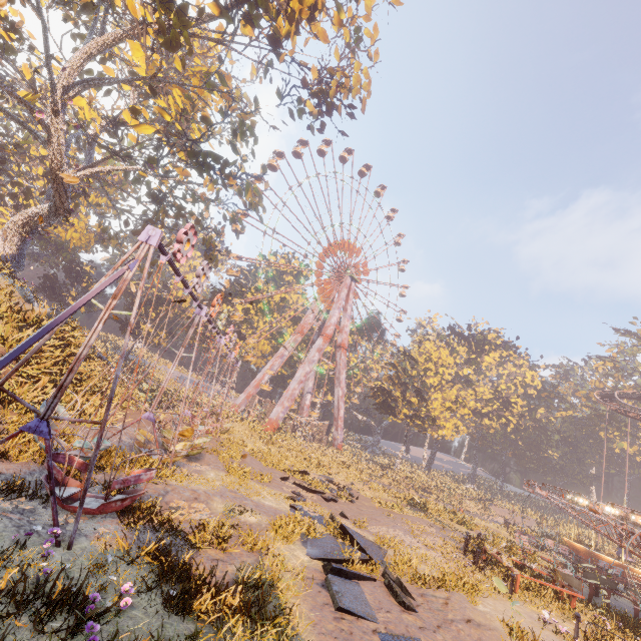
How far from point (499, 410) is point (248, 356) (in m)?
44.1

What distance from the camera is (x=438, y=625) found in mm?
7824

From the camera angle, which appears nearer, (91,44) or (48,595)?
(48,595)

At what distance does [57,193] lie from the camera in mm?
17812

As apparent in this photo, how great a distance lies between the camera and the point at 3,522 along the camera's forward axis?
227 inches

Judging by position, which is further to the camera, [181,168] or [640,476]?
[640,476]

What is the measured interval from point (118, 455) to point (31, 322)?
8.46 metres

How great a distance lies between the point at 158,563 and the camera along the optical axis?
6098mm

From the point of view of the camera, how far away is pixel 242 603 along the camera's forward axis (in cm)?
549

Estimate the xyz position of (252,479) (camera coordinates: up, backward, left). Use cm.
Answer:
(-746, -1507, 318)

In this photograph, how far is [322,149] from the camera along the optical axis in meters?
49.4

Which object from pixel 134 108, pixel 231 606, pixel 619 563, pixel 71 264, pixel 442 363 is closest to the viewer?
pixel 231 606

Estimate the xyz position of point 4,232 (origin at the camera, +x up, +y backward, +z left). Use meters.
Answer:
(1.65, -6.02, 5.93)

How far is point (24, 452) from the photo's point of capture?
893cm

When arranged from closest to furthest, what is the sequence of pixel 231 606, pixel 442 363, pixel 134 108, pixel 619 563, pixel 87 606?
pixel 87 606 → pixel 231 606 → pixel 134 108 → pixel 619 563 → pixel 442 363

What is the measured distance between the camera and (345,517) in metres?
14.6

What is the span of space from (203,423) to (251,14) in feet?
87.8

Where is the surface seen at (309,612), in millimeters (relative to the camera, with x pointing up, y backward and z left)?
(-5861, -6434, 211)

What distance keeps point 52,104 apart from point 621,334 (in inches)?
3212

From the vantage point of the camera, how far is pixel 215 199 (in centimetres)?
2011

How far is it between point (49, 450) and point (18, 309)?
12.5 meters

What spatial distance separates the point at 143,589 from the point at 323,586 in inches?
166
